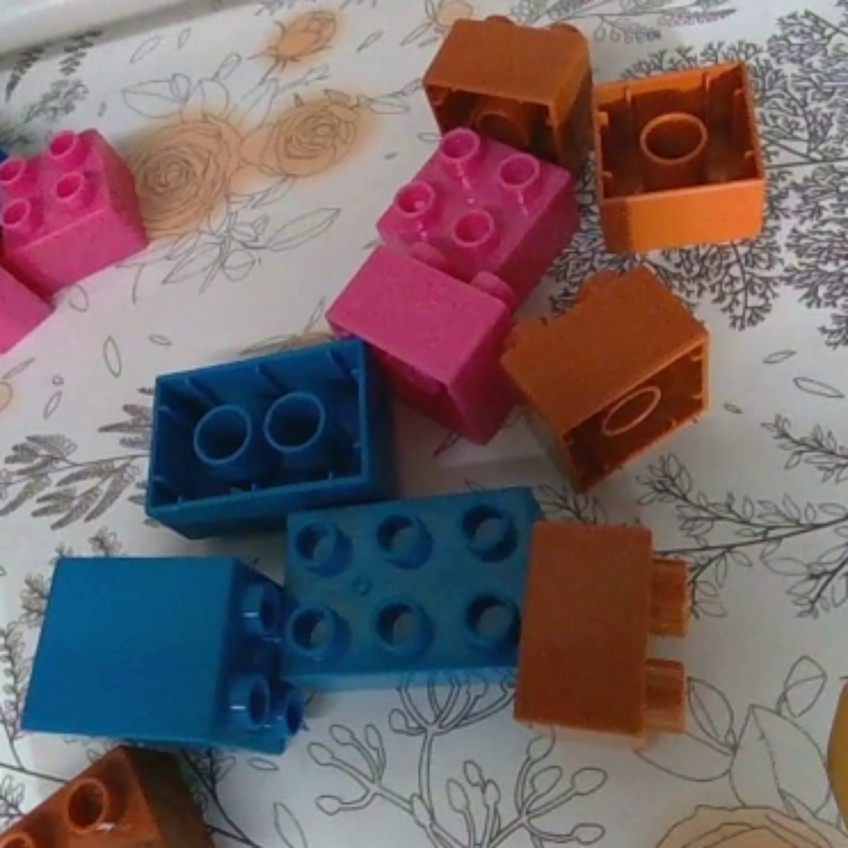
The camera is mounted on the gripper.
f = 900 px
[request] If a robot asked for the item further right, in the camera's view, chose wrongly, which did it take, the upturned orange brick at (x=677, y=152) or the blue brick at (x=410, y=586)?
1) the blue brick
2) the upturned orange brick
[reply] 1
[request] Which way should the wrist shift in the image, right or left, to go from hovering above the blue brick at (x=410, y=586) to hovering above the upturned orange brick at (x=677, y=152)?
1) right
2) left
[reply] 1
